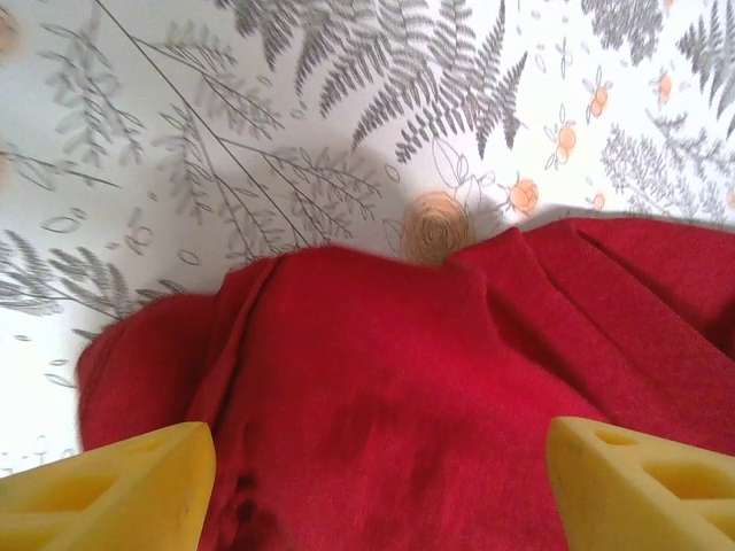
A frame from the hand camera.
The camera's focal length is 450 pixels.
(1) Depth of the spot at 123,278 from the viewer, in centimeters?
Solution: 15.0 centimeters
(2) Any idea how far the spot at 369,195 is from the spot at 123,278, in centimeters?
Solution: 9.8 centimeters
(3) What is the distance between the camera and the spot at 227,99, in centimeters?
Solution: 16.2 centimeters
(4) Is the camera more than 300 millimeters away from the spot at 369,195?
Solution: Nope
